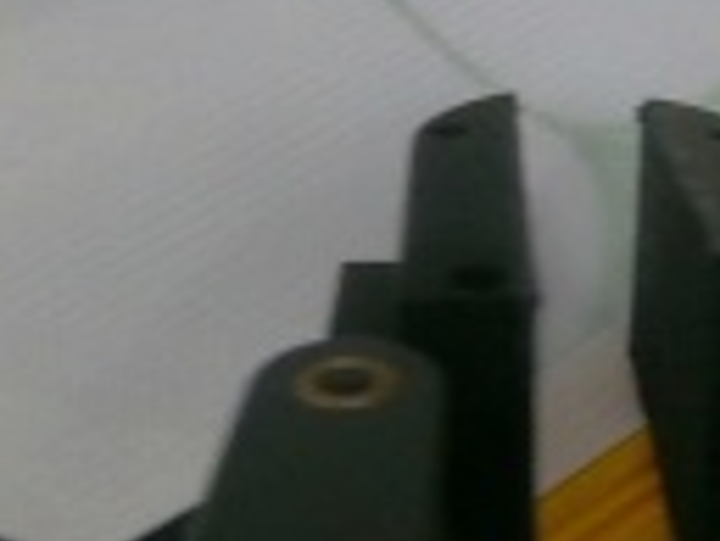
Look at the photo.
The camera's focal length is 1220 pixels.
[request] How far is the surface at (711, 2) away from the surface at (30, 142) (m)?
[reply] approx. 0.076 m
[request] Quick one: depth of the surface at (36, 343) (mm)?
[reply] approx. 116 mm
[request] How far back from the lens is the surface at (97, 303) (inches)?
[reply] approx. 4.6 in
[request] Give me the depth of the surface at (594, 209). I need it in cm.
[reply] approx. 12.2 cm
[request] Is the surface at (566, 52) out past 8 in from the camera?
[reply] no
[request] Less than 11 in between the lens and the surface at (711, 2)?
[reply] yes
